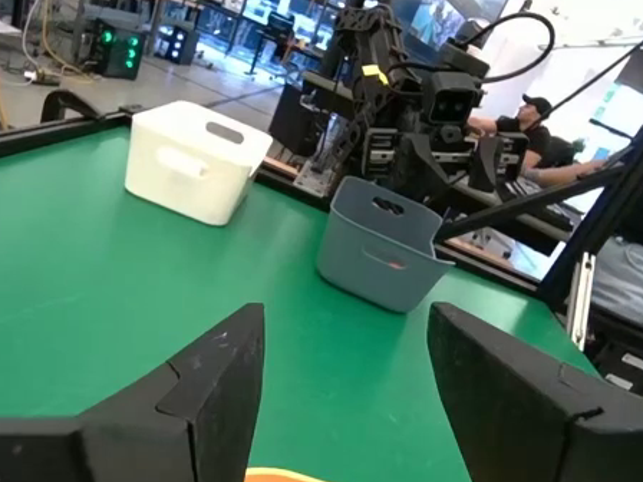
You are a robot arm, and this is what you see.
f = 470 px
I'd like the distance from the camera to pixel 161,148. 19.3 in
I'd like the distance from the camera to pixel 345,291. 20.3 in
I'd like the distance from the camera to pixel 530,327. 25.3 in
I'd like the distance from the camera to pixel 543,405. 2.5 in
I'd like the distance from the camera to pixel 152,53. 200.5 in
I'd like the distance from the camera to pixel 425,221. 25.8 in
